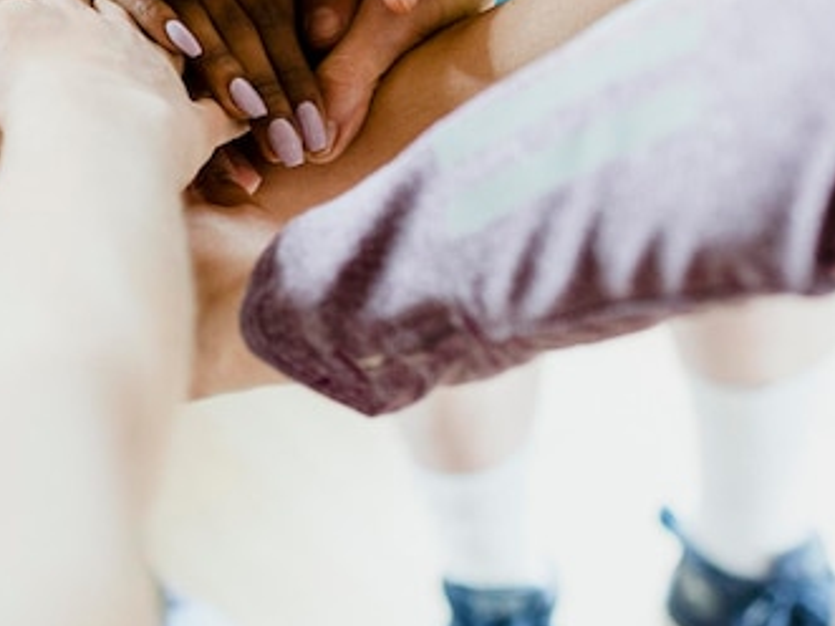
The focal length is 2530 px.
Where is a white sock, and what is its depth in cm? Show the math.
Pixel: (758, 468)
Opposite edges: (735, 574), (775, 382)
Span in the image = sqrt((775 - 735)^2 + (574 - 382)^2) = 196 px
Physical span ≈ 16.9 cm
Depth = focal length * physical span / span in the image = 2530 * 16.9 / 196 = 218.1 cm
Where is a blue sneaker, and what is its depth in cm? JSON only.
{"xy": [758, 624], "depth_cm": 218.7}
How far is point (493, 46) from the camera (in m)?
1.713
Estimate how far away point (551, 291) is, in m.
1.343
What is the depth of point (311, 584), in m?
2.411
